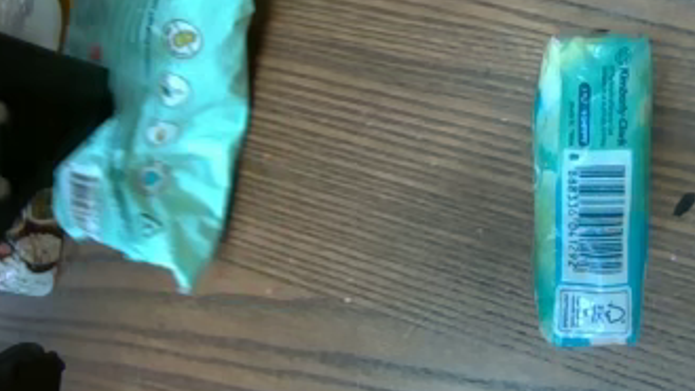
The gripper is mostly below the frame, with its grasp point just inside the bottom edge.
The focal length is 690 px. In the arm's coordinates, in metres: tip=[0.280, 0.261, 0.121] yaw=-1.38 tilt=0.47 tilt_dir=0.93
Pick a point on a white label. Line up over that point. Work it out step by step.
White label: pixel (596, 170)
Where the gripper would land: (524, 246)
Error right in the picture ≈ 0.017 m
Error up in the picture ≈ 0.020 m
Picture right, in the arm's axes = (cos(yaw), sin(yaw)) = (cos(-1.38), sin(-1.38)) = (0.190, -0.982)
Picture up, in the arm's axes = (-sin(yaw), cos(yaw)) = (0.982, 0.190)
Move = error right · picture right + error up · picture up = 0.017 · (0.190, -0.982) + 0.020 · (0.982, 0.190) = (0.023, -0.013) m
Goal = tip + move = (0.280, 0.261) + (0.023, -0.013) = (0.303, 0.248) m
Length of the move = √(0.023² + (-0.013)²) = 0.026 m
Already lined up (within 0.02 m)? 0.026 ≥ 0.02, so no
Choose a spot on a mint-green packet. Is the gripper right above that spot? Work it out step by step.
Mint-green packet: pixel (596, 83)
Where the gripper would land: (524, 246)
Error right in the picture ≈ 0.017 m
Error up in the picture ≈ 0.041 m
Picture right, in the arm's axes = (cos(yaw), sin(yaw)) = (cos(-1.38), sin(-1.38)) = (0.190, -0.982)
Picture up, in the arm's axes = (-sin(yaw), cos(yaw)) = (0.982, 0.190)
Move = error right · picture right + error up · picture up = 0.017 · (0.190, -0.982) + 0.041 · (0.982, 0.190) = (0.043, -0.009) m
Goal = tip + move = (0.280, 0.261) + (0.043, -0.009) = (0.323, 0.252) m
Length of the move = √(0.043² + (-0.009)²) = 0.044 m
Lined up (within 0.02 m)? 0.044 ≥ 0.02, so no
